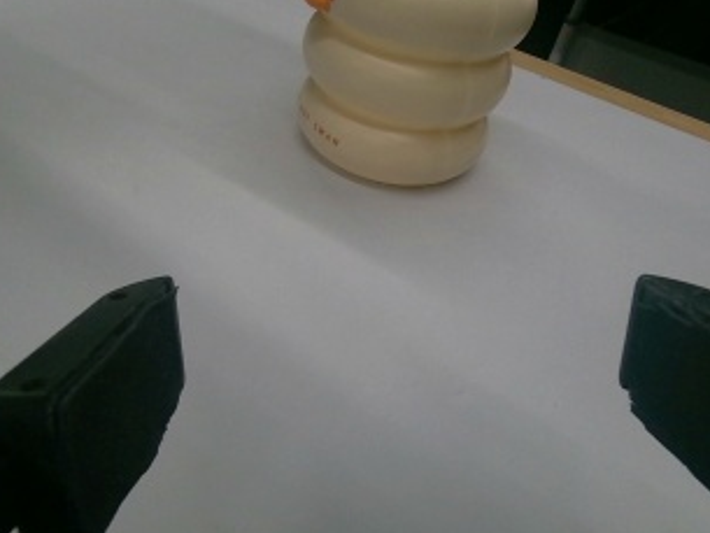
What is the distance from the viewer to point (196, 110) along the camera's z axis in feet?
0.925

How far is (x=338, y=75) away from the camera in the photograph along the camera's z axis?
22.4 cm

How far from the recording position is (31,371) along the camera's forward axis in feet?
0.211

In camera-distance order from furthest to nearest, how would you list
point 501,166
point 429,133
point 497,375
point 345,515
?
point 501,166, point 429,133, point 497,375, point 345,515

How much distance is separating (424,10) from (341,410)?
15.3cm

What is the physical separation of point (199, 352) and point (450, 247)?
0.397 feet

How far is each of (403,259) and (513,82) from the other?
23.7cm

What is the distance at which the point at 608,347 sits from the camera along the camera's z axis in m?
0.205

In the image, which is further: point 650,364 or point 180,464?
point 180,464

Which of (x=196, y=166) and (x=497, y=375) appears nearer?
(x=497, y=375)

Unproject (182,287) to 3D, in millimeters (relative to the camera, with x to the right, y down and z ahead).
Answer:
(-65, 8, 191)

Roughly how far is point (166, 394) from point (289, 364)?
3.42 inches

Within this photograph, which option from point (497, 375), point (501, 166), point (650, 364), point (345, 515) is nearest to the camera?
point (650, 364)

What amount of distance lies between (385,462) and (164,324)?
9.4 centimetres

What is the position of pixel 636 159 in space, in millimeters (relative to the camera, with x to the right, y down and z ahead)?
(183, -70, 326)

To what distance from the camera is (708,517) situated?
0.159 metres

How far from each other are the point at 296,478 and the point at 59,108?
0.754 feet

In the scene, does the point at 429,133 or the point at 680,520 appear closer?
the point at 680,520

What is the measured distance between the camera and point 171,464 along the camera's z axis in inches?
5.67

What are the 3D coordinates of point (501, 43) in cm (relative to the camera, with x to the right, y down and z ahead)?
(6.2, -9.5, 21.3)

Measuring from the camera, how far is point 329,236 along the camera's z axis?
226 mm

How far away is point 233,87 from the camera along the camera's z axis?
308mm

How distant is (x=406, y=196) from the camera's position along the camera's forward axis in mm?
257
